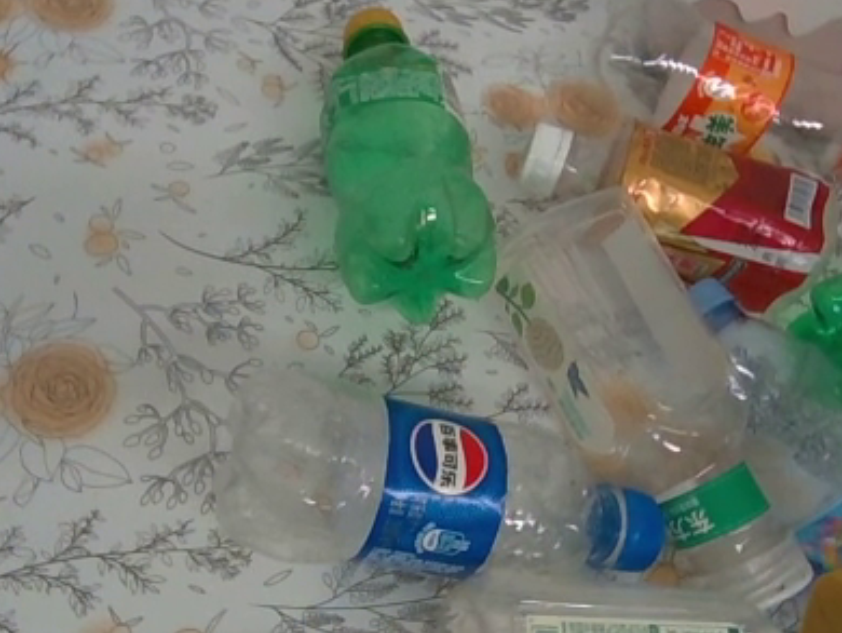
to line up with the gripper, the blue label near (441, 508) should go in the frame to the left.
Horizontal side of the green bottle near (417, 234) where the fingertips appear: left
Toward the green bottle, the blue label must move in the image in this vertical direction: up.
